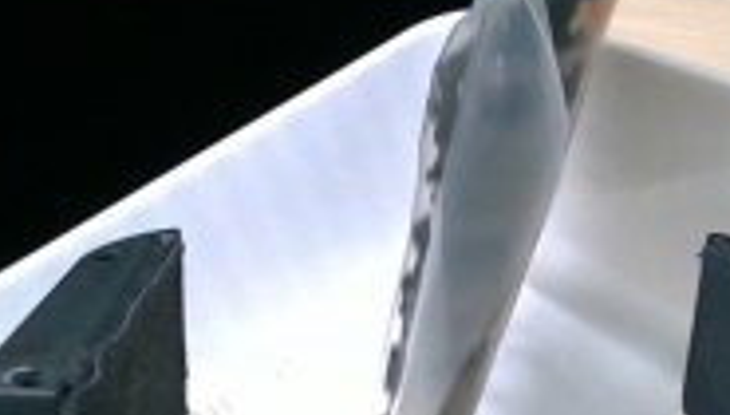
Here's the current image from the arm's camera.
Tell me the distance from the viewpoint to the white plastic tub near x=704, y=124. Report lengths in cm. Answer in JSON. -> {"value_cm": 23.1}
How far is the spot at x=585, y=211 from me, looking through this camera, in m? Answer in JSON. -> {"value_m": 0.283}
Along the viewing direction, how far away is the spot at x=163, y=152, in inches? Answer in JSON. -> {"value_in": 37.6}
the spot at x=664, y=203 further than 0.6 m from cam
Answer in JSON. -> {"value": false}
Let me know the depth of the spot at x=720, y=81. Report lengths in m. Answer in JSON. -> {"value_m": 0.222}
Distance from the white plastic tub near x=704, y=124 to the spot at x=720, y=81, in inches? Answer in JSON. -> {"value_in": 0.5}
